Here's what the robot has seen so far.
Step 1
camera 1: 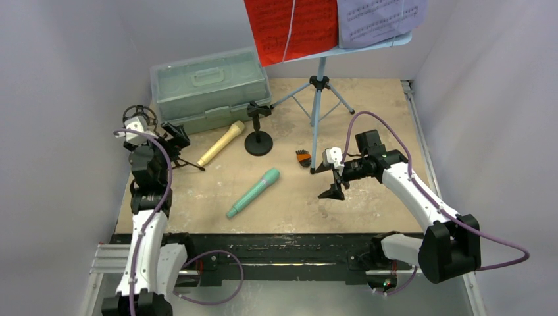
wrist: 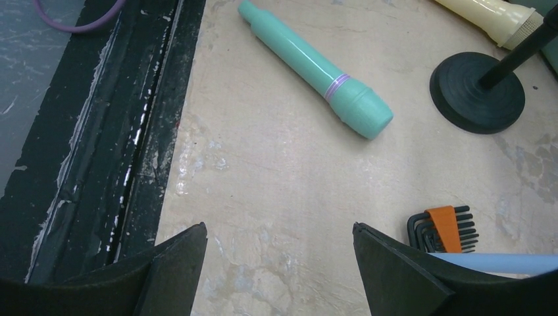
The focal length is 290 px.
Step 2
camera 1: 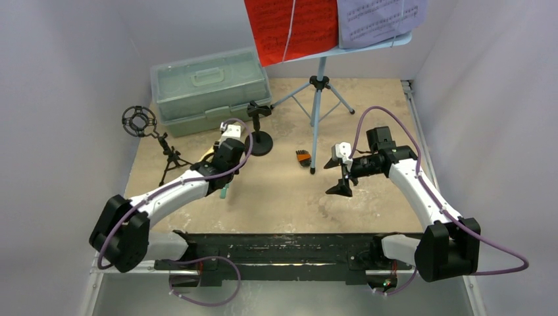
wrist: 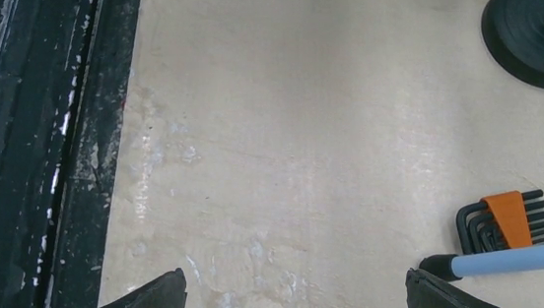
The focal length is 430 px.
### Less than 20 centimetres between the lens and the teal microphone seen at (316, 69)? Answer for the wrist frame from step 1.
no

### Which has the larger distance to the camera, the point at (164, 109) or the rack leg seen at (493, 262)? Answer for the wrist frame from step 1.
the point at (164, 109)

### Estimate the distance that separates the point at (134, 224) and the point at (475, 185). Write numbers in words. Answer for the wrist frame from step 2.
twenty-five centimetres

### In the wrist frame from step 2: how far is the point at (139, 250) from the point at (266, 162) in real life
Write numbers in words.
eleven centimetres

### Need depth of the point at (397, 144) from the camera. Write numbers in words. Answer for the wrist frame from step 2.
thirty-two centimetres

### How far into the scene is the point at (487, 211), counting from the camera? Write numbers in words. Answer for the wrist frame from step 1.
thirty centimetres

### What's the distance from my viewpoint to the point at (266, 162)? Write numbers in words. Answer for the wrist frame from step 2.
thirty-two centimetres

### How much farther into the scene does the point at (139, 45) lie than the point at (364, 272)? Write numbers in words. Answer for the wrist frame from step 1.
twenty-two centimetres

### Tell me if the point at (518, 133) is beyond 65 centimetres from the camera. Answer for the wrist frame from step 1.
no

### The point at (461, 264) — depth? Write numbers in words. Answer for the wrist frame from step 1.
twenty-one centimetres

